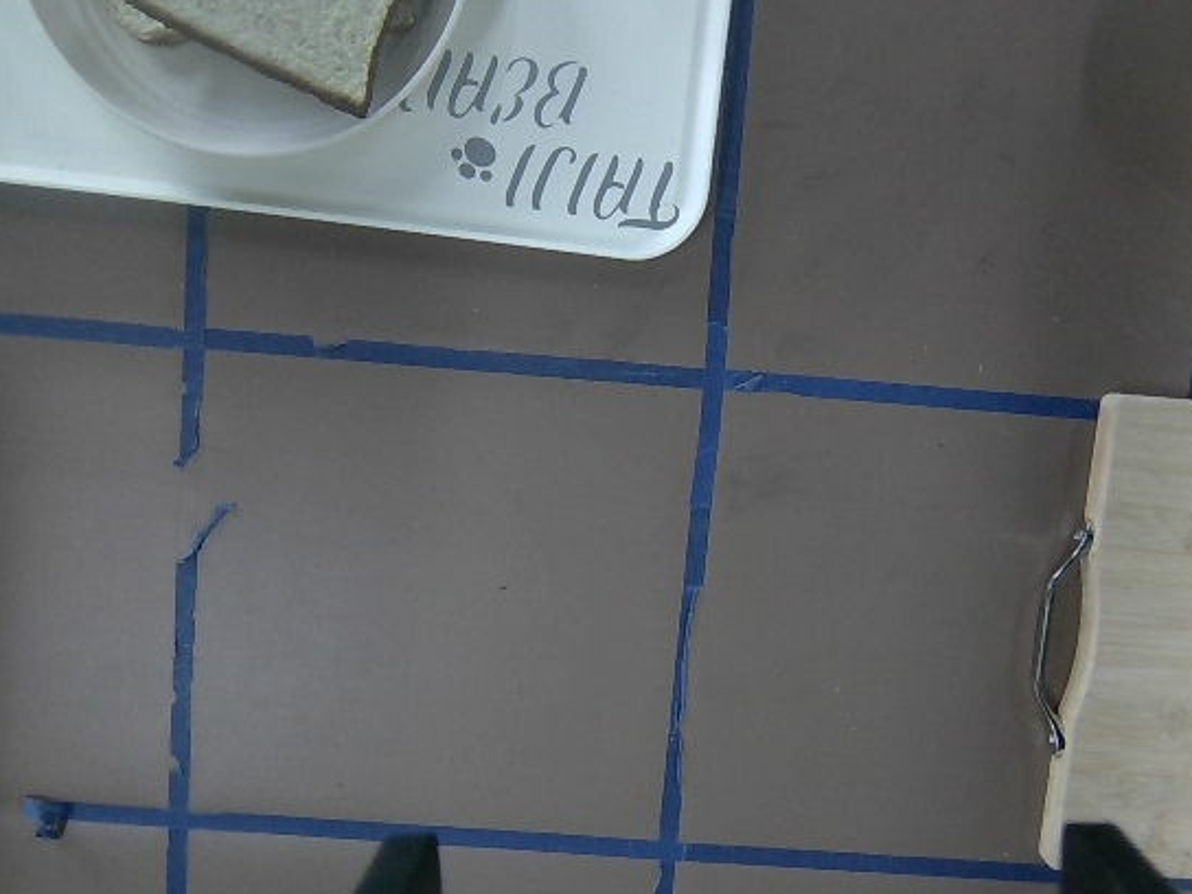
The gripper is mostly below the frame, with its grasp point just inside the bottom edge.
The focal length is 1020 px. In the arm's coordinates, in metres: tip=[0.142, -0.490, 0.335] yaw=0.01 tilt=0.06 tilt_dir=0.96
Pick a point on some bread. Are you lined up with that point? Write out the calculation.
Bread: at (305, 18)
Going straight down, the gripper lands at: (670, 562)
Error right in the picture: about -0.148 m
Error up in the picture: about 0.237 m
Picture right, in the arm's axes = (cos(yaw), sin(yaw)) = (cos(0.01), sin(0.01)) = (1.000, 0.010)
Picture up, in the arm's axes = (-sin(yaw), cos(yaw)) = (-0.010, 1.000)
Move = error right * picture right + error up * picture up = -0.148 * (1.000, 0.010) + 0.237 * (-0.010, 1.000) = (-0.150, 0.236) m
Target = tip + move = (0.142, -0.490) + (-0.150, 0.236) = (-0.008, -0.254) m
Distance to move = sqrt((-0.150)^2 + 0.236^2) = 0.280 m
Lined up (within 0.02 m)? 0.280 >= 0.02, so no
